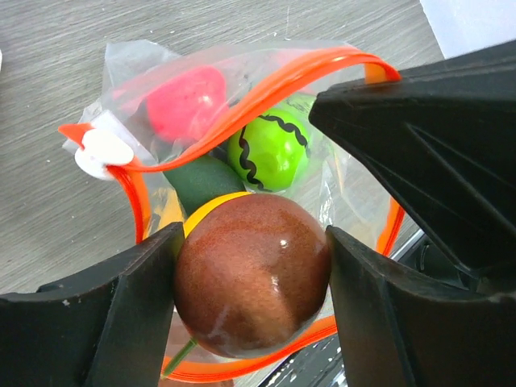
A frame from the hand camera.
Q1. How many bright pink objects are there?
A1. There is one bright pink object.

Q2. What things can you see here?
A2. A clear bag, several round objects, black gripper fingers, a grey surface

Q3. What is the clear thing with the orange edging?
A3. It is a see-through plastic bag with an orange zip and a white slider.

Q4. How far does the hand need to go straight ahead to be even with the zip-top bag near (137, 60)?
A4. 8.6 inches

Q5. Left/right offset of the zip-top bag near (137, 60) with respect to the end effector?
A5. left by 4.7 inches

